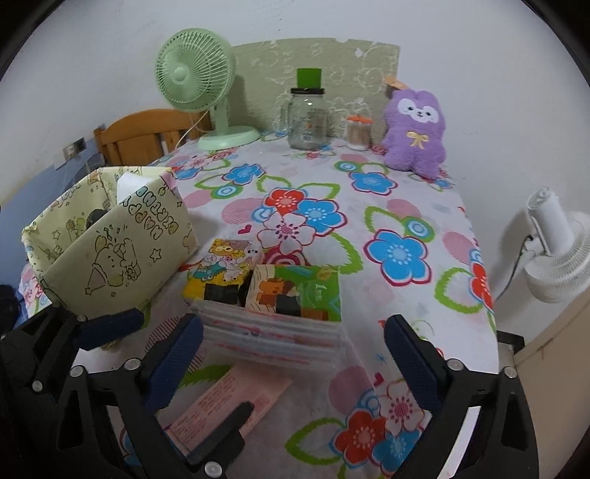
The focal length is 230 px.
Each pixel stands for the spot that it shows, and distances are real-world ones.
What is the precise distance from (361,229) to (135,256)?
0.239 meters

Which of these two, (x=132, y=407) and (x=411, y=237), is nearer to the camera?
(x=132, y=407)

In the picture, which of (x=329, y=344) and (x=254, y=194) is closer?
(x=329, y=344)

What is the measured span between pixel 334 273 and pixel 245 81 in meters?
0.639

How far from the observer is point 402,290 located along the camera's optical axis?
0.197m

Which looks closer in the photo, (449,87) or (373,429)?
(373,429)

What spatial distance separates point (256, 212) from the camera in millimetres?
290

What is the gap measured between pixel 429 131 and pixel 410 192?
0.513 ft

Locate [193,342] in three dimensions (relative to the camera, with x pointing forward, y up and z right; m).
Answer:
(0.098, -0.044, -0.049)

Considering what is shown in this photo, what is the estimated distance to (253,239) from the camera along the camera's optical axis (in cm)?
25.1

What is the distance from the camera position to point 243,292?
0.177 metres

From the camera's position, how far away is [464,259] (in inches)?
8.79

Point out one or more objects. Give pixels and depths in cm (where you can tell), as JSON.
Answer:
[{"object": "green desk fan", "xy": [199, 88], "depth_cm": 36.0}, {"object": "wooden chair", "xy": [143, 136], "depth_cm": 74.0}, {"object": "small toothpick jar", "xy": [357, 132], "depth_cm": 44.6}, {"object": "white floor fan", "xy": [553, 250]}, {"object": "pink paper slip", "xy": [228, 405], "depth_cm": 12.1}, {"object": "glass jar", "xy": [308, 118]}]

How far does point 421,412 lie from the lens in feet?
0.377

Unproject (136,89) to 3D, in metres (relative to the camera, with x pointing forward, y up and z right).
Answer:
(0.605, 0.701, -0.673)

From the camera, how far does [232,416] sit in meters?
0.086

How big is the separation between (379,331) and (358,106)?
1.753ft

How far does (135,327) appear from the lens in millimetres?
127
